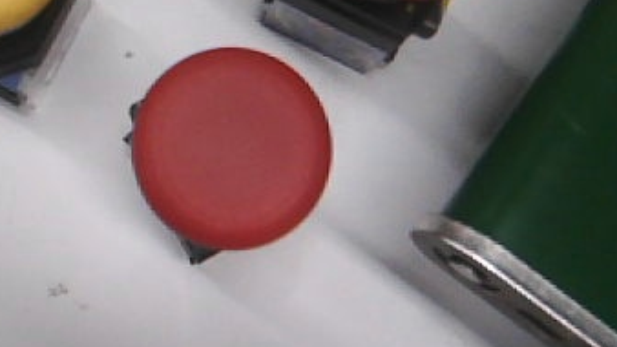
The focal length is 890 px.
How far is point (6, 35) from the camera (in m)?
0.196
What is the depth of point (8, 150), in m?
0.237
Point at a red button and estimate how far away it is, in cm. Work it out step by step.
Pixel: (230, 137)
Opposite edges: (161, 78), (301, 218)
Size in pixels = sqrt((301 - 161)^2 + (218 - 78)^2) = 198 px
Actual size ≈ 3.7 cm
Distance from the camera = focal length * actual size / size in pixels = 890 * 3.7 / 198 = 16.6 cm
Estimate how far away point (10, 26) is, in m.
0.168
